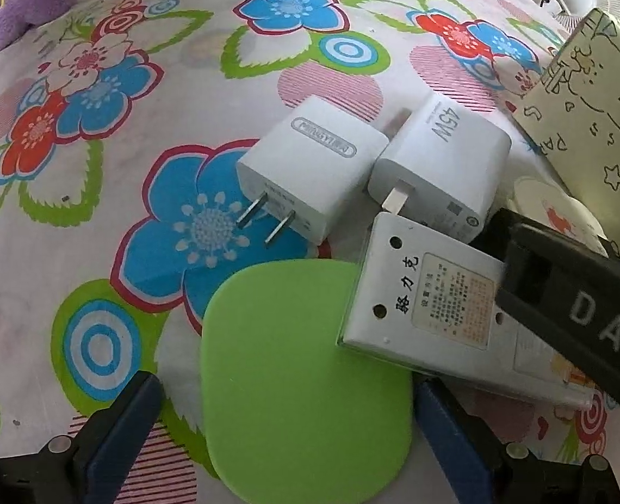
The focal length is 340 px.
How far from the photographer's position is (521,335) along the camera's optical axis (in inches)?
3.89

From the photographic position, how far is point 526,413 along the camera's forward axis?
111 mm

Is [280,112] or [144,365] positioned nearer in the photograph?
[144,365]

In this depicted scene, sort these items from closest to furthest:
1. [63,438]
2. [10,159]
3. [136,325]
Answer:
[63,438], [136,325], [10,159]

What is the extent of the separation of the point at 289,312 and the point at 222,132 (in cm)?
9.2

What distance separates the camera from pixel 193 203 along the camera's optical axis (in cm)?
13.4

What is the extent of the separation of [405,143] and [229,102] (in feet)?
0.301

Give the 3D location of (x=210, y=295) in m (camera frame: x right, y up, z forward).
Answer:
(-0.037, -0.016, 0.120)

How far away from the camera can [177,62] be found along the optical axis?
0.550 feet

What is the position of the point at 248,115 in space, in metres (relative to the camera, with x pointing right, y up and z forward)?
(-0.029, 0.067, 0.152)

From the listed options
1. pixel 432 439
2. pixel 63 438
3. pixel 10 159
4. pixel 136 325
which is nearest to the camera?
pixel 63 438

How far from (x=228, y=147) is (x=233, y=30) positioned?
0.105 m

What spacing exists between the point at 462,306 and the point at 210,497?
111 mm

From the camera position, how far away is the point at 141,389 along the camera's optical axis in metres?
0.090

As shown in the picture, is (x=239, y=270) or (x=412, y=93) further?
(x=412, y=93)

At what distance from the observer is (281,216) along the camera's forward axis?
12.7 cm

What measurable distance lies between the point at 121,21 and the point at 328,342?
0.925 ft

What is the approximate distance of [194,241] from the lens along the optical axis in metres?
0.128

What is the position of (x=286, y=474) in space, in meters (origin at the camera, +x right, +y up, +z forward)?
(-0.007, -0.074, 0.093)

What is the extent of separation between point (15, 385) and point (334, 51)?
9.63 inches

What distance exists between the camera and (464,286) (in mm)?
101

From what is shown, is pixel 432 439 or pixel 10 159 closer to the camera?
pixel 432 439

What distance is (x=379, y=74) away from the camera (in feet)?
0.558
